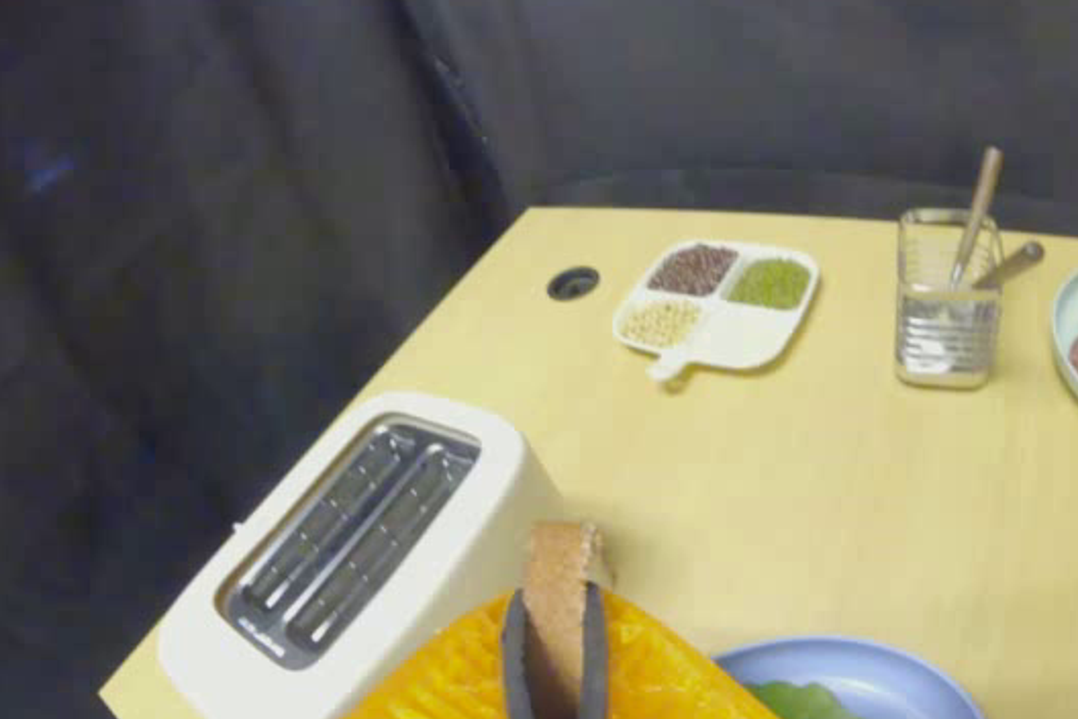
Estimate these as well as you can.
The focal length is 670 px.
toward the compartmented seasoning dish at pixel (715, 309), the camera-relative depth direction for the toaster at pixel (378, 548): farther
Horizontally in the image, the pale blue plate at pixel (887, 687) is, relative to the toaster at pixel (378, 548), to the right.
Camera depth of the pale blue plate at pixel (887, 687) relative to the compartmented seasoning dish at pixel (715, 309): closer.
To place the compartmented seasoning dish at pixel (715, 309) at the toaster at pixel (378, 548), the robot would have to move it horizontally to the left in the image.
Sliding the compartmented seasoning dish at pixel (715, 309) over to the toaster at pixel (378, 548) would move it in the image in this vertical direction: down.
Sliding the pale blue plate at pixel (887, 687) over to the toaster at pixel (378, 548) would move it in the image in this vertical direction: up.
